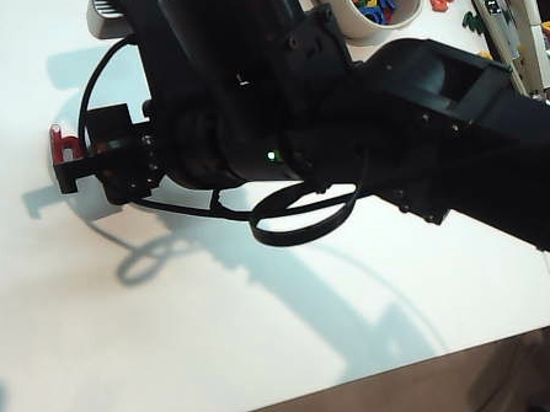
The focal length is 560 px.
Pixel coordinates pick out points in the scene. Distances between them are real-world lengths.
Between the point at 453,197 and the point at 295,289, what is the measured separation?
26.4cm

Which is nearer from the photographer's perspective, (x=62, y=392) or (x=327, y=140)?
(x=327, y=140)

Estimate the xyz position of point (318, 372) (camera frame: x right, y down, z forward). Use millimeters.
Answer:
(36, 139, 464)

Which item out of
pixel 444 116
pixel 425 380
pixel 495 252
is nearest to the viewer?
pixel 444 116

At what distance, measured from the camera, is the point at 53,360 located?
38.2 cm

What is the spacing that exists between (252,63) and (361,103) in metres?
0.056

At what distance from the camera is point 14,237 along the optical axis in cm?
39.5

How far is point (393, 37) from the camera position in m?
0.635

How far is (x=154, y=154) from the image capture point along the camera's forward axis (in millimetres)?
351

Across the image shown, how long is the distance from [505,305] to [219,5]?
1.558ft

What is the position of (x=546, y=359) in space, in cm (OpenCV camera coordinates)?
(87.1, 49.3, 173.2)

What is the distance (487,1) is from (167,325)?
587 mm

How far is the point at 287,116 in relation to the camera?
26.4 centimetres

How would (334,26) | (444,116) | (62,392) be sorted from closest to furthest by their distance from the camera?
(444,116) → (334,26) → (62,392)

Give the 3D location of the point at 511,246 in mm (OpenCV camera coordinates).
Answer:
(268, 46, 617)

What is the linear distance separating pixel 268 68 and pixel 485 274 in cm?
42.5

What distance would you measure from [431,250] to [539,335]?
1426 millimetres

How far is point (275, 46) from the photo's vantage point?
0.250 meters

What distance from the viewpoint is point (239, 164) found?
0.301 meters

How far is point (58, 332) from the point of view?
15.30 inches

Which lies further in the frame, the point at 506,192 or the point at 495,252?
the point at 495,252

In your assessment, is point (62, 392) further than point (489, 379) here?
No

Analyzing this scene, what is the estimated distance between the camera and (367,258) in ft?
1.714
